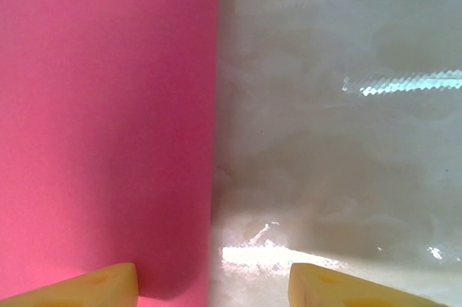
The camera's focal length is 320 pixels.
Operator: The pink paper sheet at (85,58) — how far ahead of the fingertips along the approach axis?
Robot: 16 millimetres
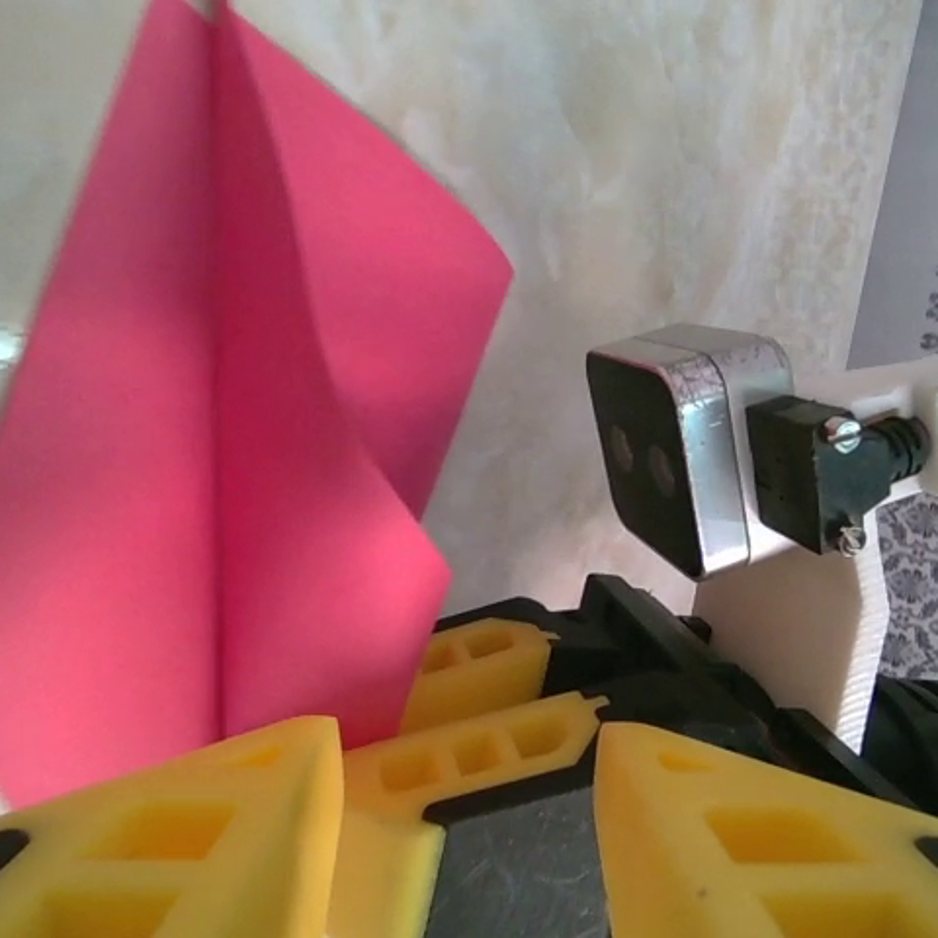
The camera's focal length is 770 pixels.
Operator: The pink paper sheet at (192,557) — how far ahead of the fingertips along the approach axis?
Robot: 43 millimetres
